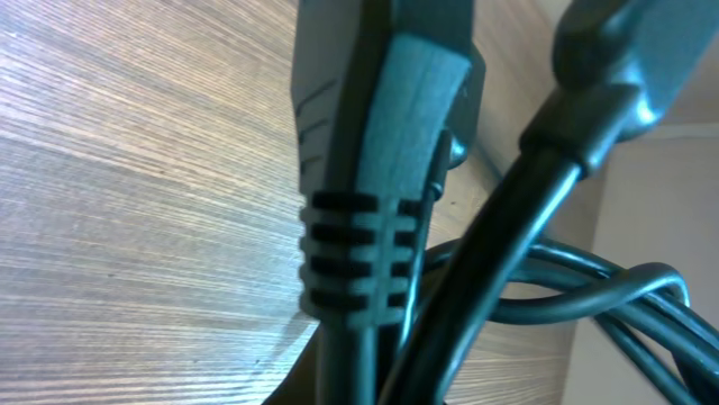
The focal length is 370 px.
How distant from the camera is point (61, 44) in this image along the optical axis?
7.59 inches

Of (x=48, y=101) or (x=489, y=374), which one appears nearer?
(x=48, y=101)

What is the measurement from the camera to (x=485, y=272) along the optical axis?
6.1 cm

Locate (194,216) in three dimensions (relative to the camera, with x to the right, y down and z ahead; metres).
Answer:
(-0.112, 0.009, 0.245)

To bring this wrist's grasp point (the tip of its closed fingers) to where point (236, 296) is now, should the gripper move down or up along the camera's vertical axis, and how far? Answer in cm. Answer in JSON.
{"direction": "down", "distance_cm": 3.5}

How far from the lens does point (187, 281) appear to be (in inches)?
9.63

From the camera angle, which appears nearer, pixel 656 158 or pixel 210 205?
pixel 210 205

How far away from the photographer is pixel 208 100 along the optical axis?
244 millimetres

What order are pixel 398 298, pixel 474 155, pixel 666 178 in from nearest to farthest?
pixel 398 298 → pixel 474 155 → pixel 666 178

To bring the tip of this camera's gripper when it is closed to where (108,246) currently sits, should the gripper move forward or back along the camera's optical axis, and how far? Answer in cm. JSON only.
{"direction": "forward", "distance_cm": 11.9}

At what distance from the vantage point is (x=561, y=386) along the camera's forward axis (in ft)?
2.367

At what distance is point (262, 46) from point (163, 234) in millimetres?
149

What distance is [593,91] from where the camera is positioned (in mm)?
63

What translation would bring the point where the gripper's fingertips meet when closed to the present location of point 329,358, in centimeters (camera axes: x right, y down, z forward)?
(-0.4, -0.8, -3.6)

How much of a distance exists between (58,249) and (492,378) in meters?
0.544

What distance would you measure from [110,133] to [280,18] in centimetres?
14.4

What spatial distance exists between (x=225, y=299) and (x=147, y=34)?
180mm

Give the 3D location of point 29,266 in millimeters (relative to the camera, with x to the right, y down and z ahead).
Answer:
(-177, 33, 192)

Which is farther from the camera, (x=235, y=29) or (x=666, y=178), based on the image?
(x=666, y=178)

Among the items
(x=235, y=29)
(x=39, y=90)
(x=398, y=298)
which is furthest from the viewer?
(x=235, y=29)

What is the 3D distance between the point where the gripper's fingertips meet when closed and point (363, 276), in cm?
4.5

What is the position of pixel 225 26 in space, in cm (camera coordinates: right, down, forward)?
(-9.2, -12.1, 24.6)

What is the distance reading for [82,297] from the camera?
0.683 ft

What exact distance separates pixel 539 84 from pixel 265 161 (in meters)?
0.459

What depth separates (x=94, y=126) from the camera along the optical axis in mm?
205

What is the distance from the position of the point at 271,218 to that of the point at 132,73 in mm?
130

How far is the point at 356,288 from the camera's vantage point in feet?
0.186
